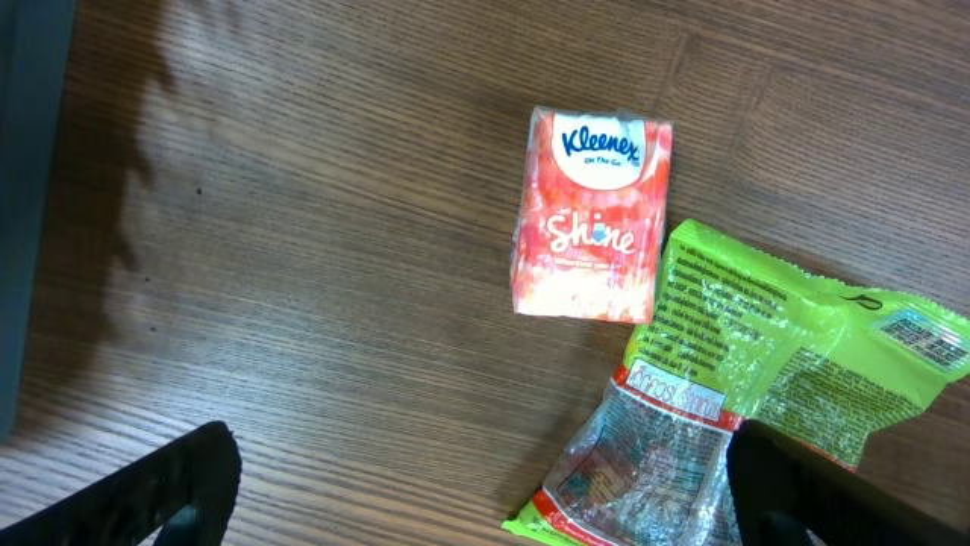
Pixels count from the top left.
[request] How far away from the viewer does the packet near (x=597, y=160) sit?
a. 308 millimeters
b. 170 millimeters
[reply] b.
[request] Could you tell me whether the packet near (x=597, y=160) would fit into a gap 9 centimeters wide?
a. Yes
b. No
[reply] a.
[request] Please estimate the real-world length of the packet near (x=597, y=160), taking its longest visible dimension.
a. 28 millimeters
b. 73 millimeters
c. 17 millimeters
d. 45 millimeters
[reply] b.
